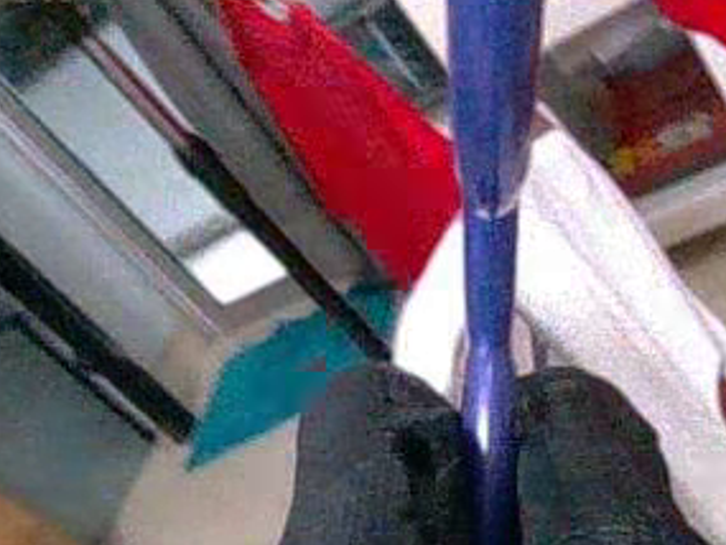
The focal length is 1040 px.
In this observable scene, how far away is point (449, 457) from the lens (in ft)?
0.256

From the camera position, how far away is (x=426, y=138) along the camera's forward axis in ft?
2.132

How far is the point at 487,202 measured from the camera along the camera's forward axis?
0.077 metres

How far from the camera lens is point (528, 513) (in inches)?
2.82

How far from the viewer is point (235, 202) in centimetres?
90.2

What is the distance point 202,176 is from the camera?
891 mm

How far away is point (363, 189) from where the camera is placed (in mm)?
862

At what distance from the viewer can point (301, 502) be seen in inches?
3.03

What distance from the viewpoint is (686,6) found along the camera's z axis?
29.68 inches
